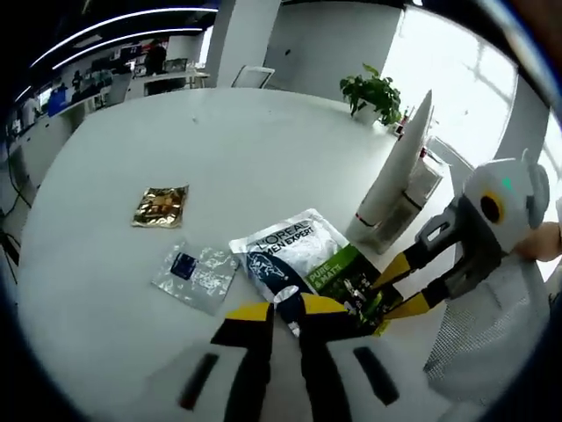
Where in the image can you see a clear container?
(413, 198)

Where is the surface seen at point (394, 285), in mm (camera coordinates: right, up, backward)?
(128, -87, -175)

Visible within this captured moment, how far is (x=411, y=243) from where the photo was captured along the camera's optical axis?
234 mm

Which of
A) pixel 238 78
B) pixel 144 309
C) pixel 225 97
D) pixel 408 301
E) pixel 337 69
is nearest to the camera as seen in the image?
pixel 144 309

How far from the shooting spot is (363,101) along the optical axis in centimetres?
77.5

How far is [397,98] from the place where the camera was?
730mm

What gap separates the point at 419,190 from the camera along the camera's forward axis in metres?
0.145

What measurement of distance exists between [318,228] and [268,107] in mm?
548

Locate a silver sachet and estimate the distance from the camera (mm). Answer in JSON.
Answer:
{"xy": [195, 272], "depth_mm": 141}

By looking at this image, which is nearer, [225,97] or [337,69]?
[225,97]

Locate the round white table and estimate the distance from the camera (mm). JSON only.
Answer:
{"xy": [219, 149], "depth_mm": 296}

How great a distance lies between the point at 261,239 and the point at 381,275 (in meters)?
0.125

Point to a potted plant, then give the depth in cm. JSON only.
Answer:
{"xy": [373, 92], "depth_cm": 71.2}

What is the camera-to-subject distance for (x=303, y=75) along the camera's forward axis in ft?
8.005

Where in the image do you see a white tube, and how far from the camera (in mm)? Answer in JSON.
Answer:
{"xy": [399, 167], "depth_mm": 139}

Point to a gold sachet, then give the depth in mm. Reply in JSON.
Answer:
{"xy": [161, 207], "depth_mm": 180}

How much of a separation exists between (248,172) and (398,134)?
1.227 m

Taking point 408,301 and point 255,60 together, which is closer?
point 408,301

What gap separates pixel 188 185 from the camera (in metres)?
0.214

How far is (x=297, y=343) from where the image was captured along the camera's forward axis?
0.118 metres

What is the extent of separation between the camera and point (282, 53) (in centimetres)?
244.2

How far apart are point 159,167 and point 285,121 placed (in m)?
0.374

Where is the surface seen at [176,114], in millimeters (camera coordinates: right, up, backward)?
(-305, 269, -405)
